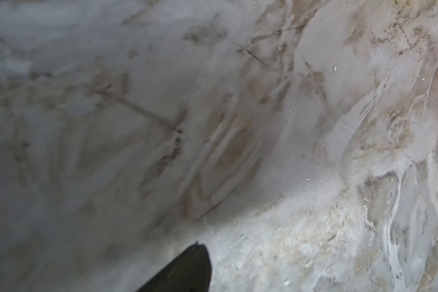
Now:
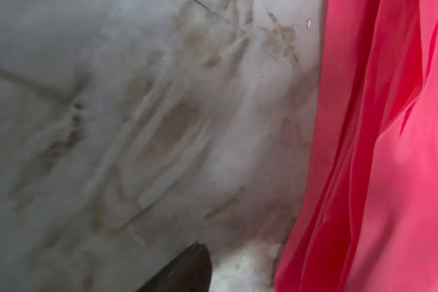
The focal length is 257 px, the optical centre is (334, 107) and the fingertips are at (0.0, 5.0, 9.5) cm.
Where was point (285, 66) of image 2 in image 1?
[316, 101]
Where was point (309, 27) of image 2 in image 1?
[335, 71]
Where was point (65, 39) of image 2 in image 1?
[175, 88]
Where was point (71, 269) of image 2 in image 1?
[167, 243]
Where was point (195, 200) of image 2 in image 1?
[248, 201]
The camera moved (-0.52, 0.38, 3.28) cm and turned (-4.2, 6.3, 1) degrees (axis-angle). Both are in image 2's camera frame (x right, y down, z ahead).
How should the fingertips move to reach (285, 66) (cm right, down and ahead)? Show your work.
Match in image 1: (316, 101)
Lens distortion: small
With the camera's turn undone = (316, 101) rotated by (4.2, -6.3, -1) degrees = (287, 82)
Shift in y = 82 - 66 = 16 px
Pixels from centre = 82 - 107 = -25 px
Depth = (focal length · move down - pixels from centre · move ahead) / shift = (257 · 0.38 - (-25) · 3.28) / 16 = (97.66 - (-82)) / 16 = 179.66 / 16 = 11.2 cm
Right of the camera = (x - centre x) · depth / focal length = (285 - 334) · 11.2 / 257 = -2.1 cm
Down from the camera = (y - centre y) · depth / focal length = (66 - 107) · 11.2 / 257 = -1.8 cm
From the fingertips = (right, down, depth) - fingertips = (-2.1, -1.8, 11.2) - (0.0, 5.0, 9.5) = (-2.1, -6.8, 1.7) cm
If I closed now, would that point be between the fingertips? no
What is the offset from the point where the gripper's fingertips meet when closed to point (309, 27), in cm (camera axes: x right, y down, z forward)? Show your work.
Match in image 1: (335, 71)
Lens distortion: small, but non-square pixels can throw off triangulation
Estimated depth ≈ 12.5 cm
Right of the camera ≈ -1.2 cm
Down from the camera ≈ -3.6 cm
From the fingertips = (right, down, depth) - fingertips = (-1.2, -3.6, 12.5) - (0.0, 5.0, 9.5) = (-1.2, -8.6, 3.0) cm
If I closed now, would that point be between the fingertips? no
